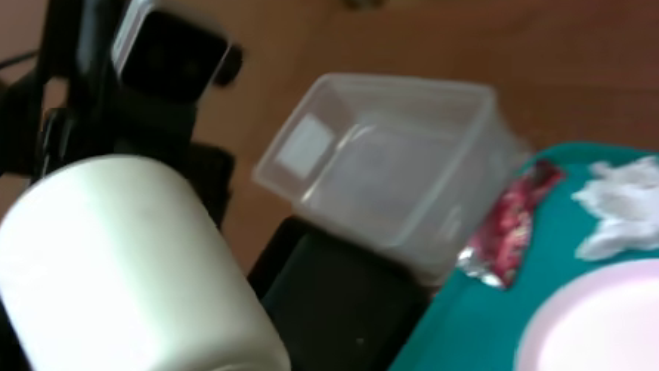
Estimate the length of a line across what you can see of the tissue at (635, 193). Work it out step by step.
Physical size ≈ 7.2 cm
Endpoints: (632, 163), (642, 248)
Size in the image = √((642 − 632)² + (248 − 163)²) = 86 px
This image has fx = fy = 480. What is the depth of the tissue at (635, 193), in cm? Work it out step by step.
Depth = focal length × physical size / size in the image = 480 × 7.2 / 86 = 40.2 cm
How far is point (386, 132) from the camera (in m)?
0.698
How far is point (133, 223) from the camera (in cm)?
15.1
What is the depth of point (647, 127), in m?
0.437
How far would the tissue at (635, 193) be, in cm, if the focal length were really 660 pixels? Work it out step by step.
Depth = focal length × physical size / size in the image = 660 × 7.2 / 86 = 55.3 cm
